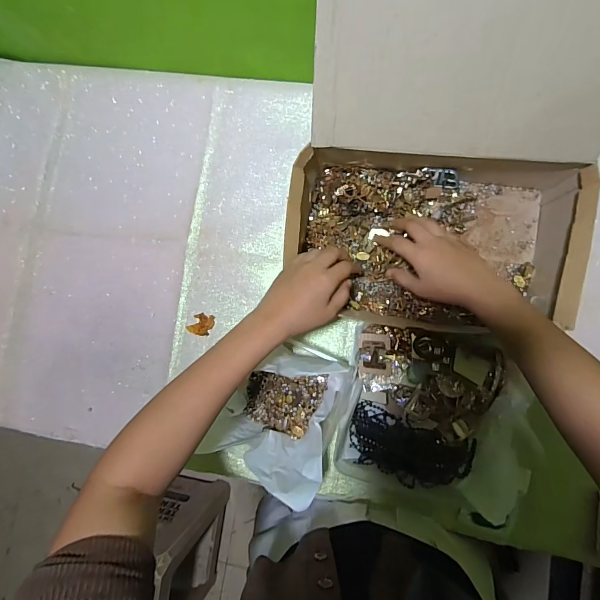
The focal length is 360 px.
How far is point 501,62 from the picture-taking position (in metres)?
0.37

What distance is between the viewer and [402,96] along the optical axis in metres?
0.40

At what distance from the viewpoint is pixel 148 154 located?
58.4cm

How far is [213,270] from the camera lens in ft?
1.84

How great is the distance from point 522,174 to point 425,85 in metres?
0.21

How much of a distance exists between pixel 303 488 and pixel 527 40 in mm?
530

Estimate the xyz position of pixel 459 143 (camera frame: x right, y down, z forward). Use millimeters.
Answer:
(181, -178, 412)

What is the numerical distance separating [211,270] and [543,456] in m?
0.52

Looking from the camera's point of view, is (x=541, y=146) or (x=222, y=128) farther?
(x=222, y=128)

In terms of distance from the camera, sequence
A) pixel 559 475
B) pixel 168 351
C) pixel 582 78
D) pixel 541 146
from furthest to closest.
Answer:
pixel 168 351 → pixel 559 475 → pixel 541 146 → pixel 582 78

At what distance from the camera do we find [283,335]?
0.38 meters

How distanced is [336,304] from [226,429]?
234 mm

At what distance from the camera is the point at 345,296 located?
41.4cm

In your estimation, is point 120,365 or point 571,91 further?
point 120,365

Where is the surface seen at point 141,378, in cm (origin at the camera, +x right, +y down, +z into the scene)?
(-24.6, 12.2, 56.7)

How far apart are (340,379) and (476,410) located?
180 millimetres

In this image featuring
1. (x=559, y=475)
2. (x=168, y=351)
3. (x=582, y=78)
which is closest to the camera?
(x=582, y=78)

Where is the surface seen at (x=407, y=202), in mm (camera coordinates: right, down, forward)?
(149, -136, 507)

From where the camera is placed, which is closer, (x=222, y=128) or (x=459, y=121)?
(x=459, y=121)

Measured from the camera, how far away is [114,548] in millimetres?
251

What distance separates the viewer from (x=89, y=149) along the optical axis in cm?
59.6

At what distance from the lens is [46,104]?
60.0 centimetres

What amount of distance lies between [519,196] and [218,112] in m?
0.46
